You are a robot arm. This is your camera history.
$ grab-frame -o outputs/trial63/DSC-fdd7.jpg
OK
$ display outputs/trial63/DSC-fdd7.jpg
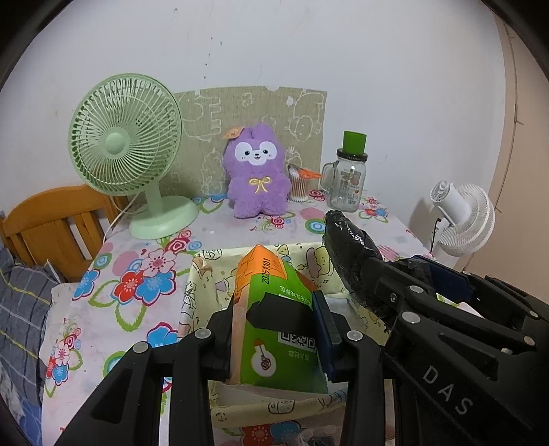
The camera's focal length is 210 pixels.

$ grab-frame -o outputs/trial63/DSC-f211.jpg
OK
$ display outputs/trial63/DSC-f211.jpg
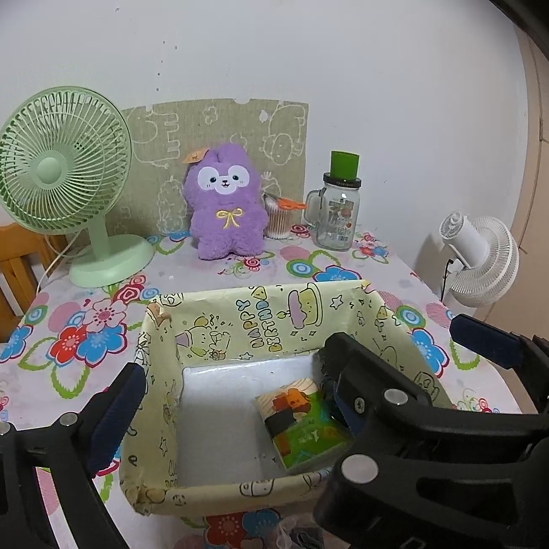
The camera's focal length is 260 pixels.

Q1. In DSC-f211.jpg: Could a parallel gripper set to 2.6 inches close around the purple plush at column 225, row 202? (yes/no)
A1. No.

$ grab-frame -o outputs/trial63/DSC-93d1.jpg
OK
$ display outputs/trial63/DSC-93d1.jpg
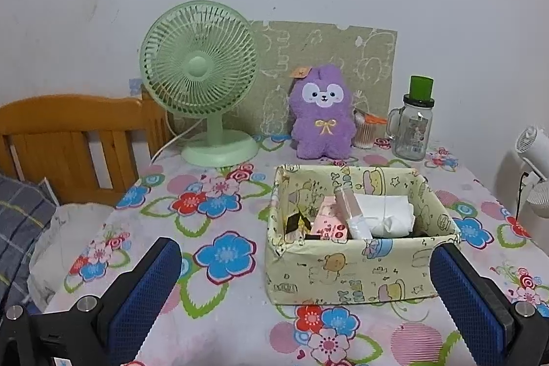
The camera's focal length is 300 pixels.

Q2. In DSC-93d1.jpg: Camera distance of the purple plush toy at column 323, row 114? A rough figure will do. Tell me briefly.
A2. 25 inches or so.

